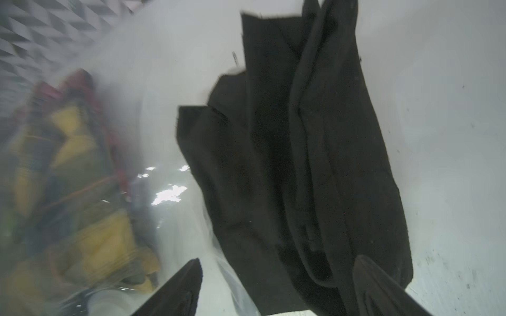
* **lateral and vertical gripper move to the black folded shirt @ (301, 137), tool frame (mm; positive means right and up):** [+36, +36]
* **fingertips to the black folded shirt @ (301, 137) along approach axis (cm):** 8.1
